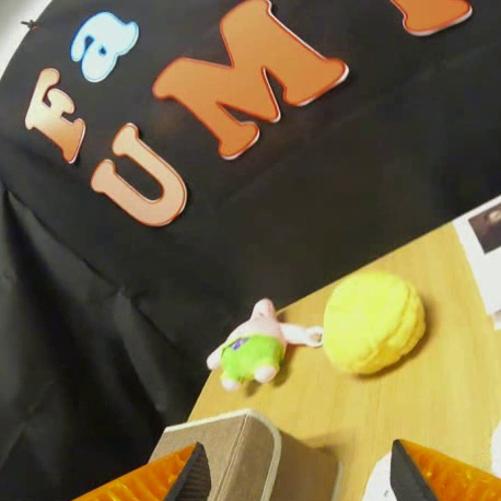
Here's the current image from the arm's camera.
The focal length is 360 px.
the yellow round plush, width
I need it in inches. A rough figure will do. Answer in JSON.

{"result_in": 5}

